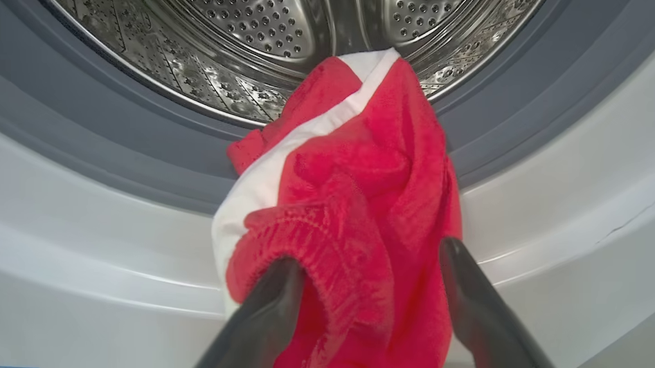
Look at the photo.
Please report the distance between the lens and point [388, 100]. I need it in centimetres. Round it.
17 centimetres
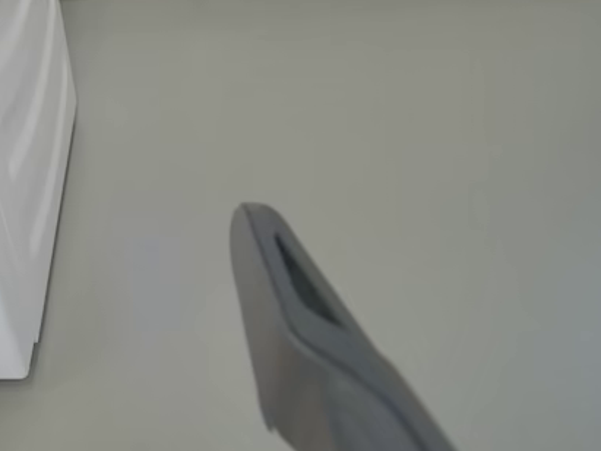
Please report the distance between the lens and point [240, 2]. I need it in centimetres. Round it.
115 centimetres
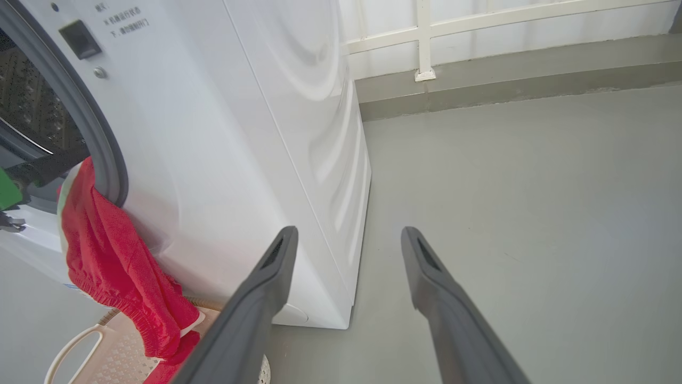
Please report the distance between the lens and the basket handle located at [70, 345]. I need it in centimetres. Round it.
38 centimetres
